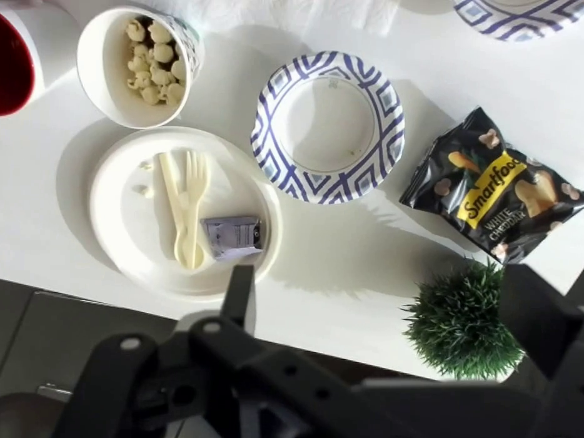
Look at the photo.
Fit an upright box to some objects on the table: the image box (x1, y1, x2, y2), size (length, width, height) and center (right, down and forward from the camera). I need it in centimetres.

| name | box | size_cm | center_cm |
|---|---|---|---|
| paper cup | [76, 6, 204, 129] | [8.6, 8.3, 11.0] | [-12.0, -14.0, 40.6] |
| blue patterned paper bowl | [251, 51, 405, 205] | [14.6, 14.3, 3.5] | [3.7, -9.0, 46.2] |

